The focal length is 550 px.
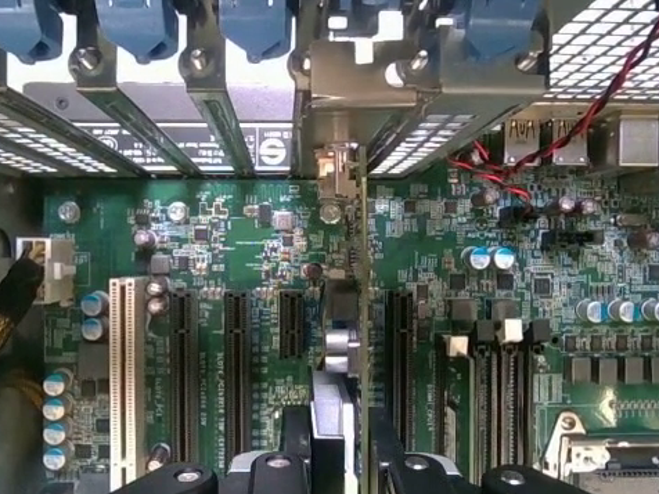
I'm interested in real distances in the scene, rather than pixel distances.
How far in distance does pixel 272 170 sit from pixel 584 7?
118mm

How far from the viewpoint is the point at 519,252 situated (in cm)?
21.8

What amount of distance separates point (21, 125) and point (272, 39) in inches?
2.74

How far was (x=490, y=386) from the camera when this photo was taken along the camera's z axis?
0.694ft

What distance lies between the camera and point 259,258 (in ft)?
0.687

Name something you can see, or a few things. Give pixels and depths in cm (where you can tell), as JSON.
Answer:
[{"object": "motherboard", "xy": [515, 264], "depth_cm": 21.7}, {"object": "gpu", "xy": [341, 336]}]

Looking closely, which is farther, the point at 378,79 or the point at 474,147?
the point at 474,147

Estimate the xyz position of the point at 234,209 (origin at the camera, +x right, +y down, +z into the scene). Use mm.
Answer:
(-37, -14, 210)

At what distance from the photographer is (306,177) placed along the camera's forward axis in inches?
8.14

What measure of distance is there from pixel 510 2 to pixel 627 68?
1.41 inches

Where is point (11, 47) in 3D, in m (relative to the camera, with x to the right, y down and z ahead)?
(-0.054, -0.034, 0.089)

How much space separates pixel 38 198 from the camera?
8.17 inches

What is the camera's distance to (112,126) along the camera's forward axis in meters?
0.132

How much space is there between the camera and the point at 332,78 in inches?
4.02

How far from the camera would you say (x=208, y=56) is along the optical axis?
0.099 metres

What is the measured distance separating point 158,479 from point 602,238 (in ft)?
0.622

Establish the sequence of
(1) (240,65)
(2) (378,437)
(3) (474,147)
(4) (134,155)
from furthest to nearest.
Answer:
(3) (474,147)
(4) (134,155)
(2) (378,437)
(1) (240,65)

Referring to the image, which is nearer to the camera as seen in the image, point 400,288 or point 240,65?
point 240,65
